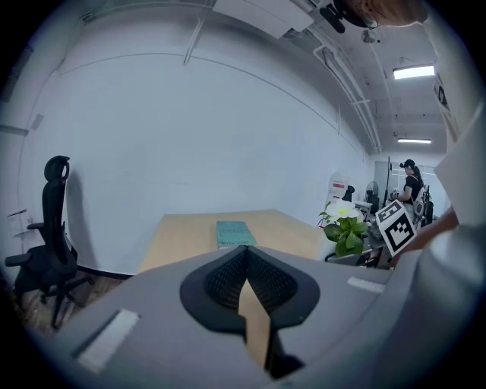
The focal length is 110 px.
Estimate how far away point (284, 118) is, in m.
1.059
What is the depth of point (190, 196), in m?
0.837
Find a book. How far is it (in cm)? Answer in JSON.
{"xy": [231, 232], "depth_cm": 53.4}
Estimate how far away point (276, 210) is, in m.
1.109
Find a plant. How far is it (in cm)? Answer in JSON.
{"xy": [346, 226], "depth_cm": 18.2}
